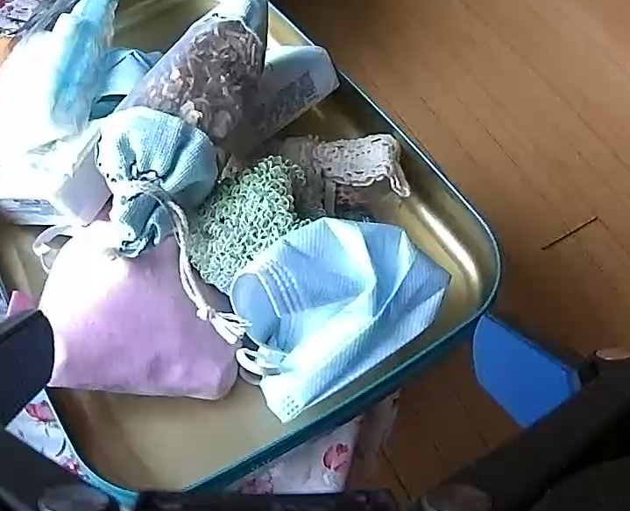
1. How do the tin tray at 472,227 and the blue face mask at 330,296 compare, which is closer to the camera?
the blue face mask
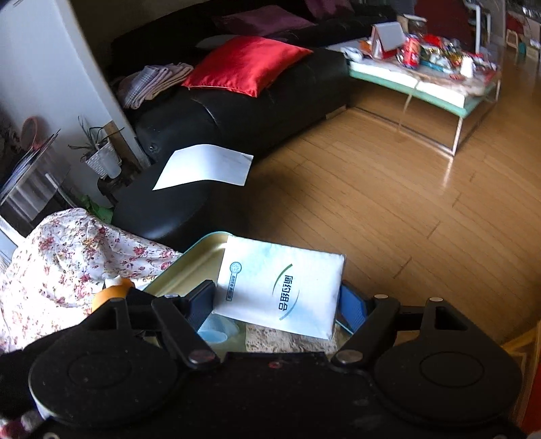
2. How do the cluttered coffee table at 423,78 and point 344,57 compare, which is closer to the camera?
the cluttered coffee table at 423,78
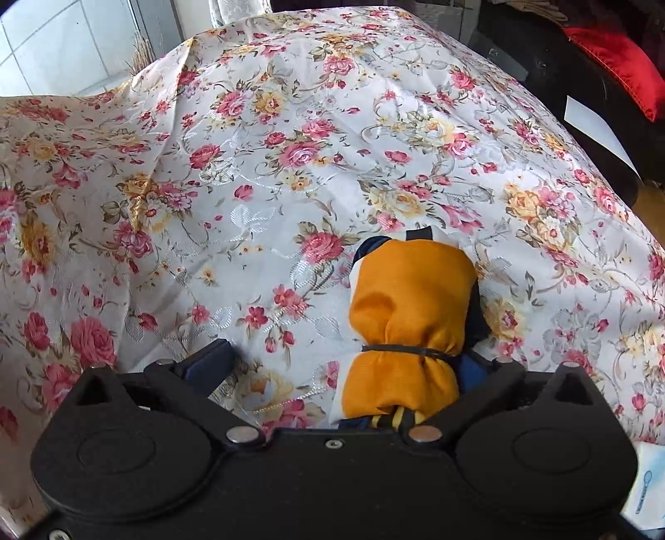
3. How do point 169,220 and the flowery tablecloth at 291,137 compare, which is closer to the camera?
point 169,220
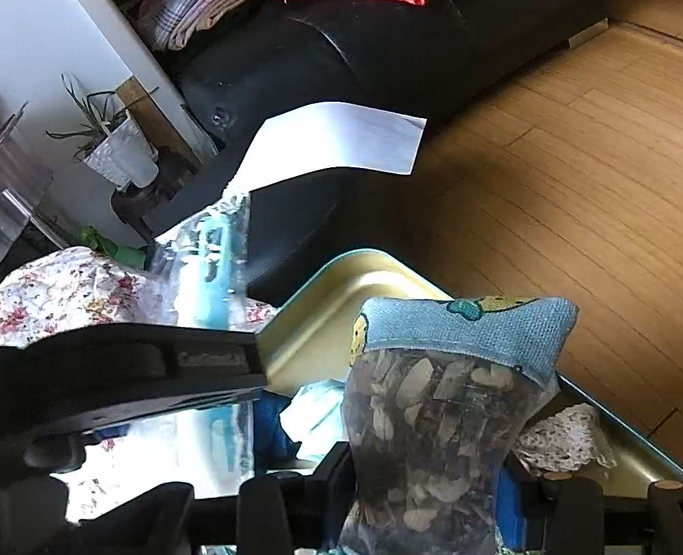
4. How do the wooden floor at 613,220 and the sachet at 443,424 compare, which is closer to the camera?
the sachet
